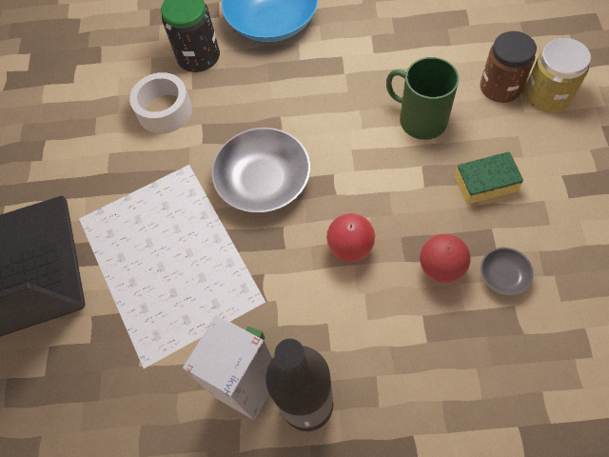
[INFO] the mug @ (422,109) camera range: 97.0 cm
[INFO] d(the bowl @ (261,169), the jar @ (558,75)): 51.7 cm
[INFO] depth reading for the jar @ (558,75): 96.8 cm
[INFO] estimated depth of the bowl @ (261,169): 103.3 cm
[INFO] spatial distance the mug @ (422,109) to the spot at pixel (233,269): 40.5 cm
